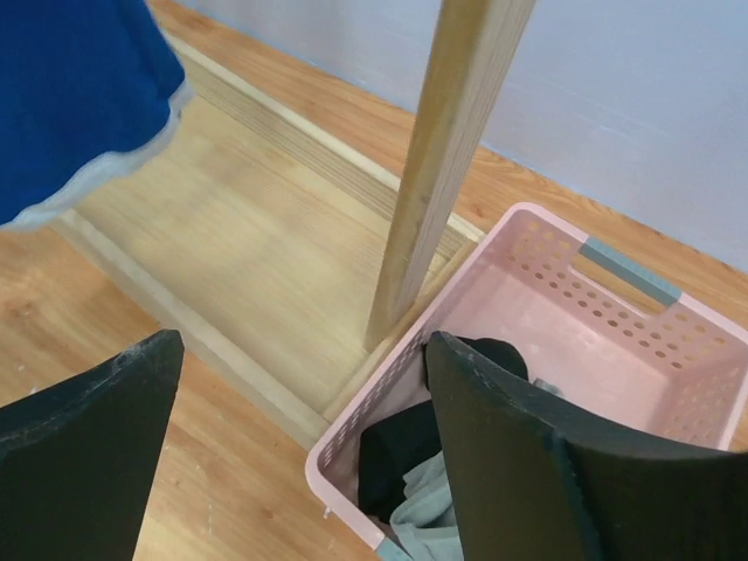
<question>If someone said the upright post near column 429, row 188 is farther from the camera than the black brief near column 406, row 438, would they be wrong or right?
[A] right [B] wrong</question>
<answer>B</answer>
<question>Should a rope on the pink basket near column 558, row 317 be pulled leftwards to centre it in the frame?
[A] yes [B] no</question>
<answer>A</answer>
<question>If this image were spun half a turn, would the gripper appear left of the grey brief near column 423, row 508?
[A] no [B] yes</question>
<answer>A</answer>
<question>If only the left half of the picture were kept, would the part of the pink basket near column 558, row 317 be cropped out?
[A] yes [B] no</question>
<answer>A</answer>
